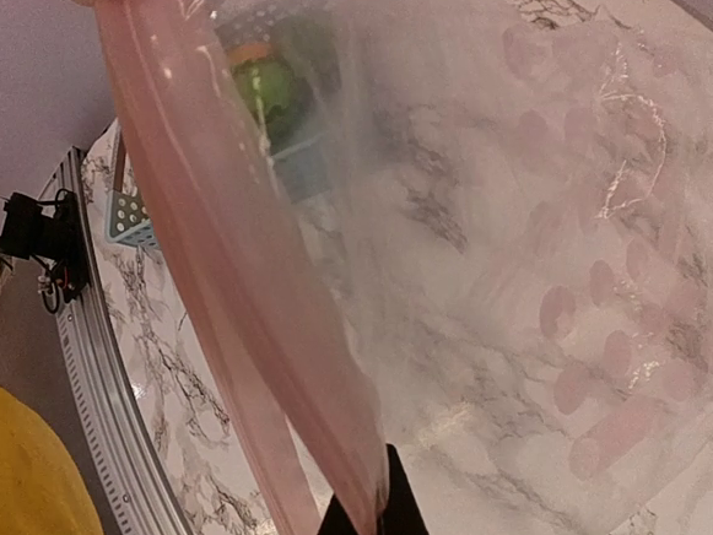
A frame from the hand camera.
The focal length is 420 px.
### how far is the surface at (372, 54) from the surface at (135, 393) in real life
Around 44.1 centimeters

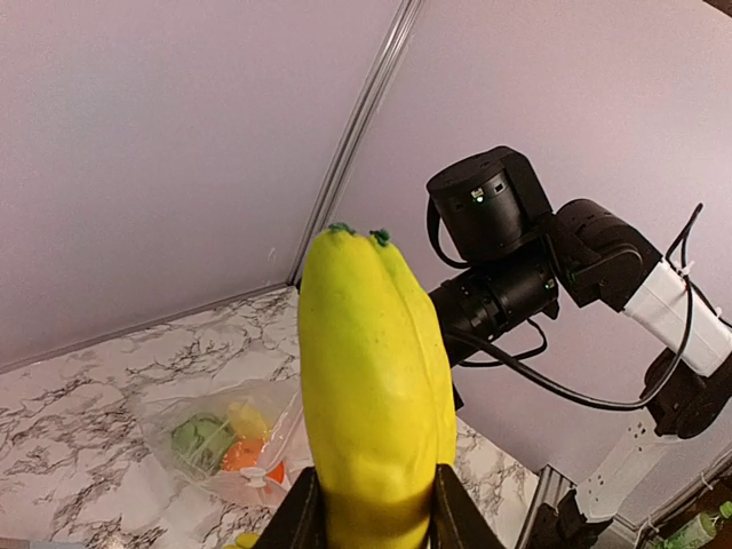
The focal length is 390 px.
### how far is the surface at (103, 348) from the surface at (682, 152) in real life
Around 100.1 centimeters

